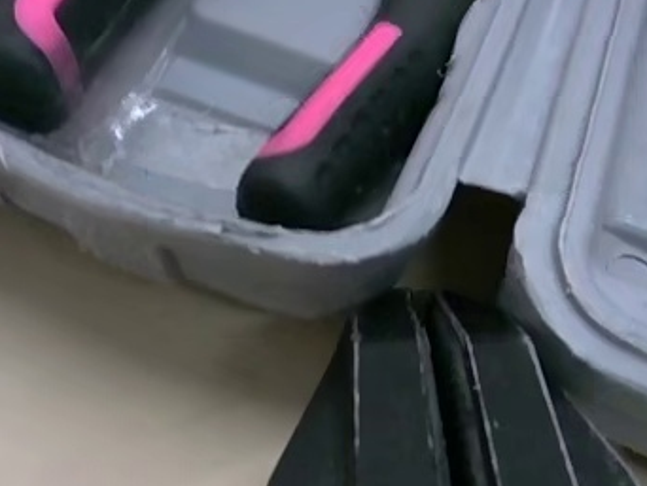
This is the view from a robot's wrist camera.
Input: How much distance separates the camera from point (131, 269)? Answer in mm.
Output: About 91mm.
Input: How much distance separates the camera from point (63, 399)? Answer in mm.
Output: About 90mm.
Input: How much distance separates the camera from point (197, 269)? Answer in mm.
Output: About 85mm.
